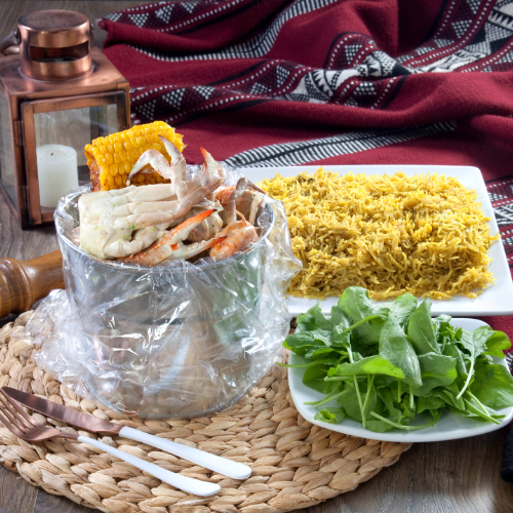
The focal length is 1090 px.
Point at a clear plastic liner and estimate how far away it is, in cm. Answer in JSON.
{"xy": [167, 322], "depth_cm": 93.3}
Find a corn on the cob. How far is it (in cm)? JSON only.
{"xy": [126, 154], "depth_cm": 98.1}
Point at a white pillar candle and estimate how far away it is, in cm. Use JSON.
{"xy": [55, 172], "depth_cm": 128.7}
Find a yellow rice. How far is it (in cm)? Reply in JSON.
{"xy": [384, 235], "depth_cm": 116.7}
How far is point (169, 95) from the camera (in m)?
1.550
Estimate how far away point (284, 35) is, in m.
1.766
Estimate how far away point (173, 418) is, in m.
0.990
